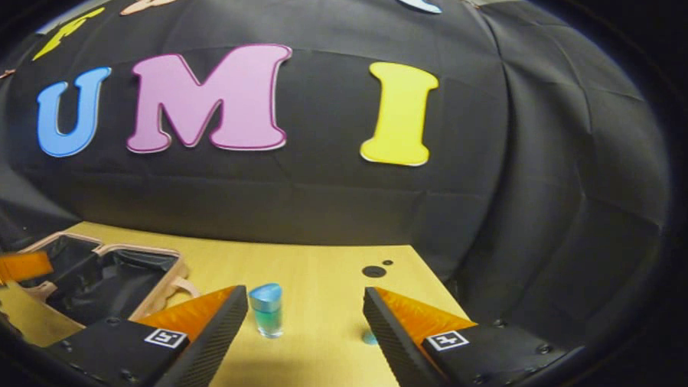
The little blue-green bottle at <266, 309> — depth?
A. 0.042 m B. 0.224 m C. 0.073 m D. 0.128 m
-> B
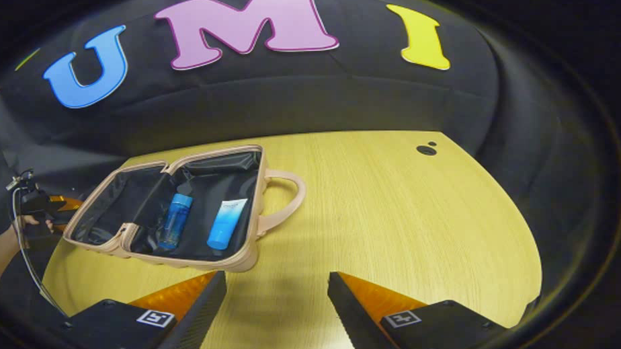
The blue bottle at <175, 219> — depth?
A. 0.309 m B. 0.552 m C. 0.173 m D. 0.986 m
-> A
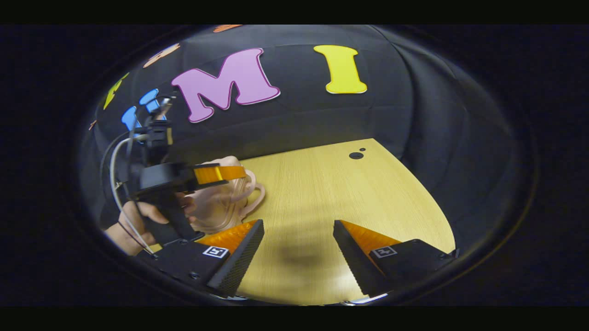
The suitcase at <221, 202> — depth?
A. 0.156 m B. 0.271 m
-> B
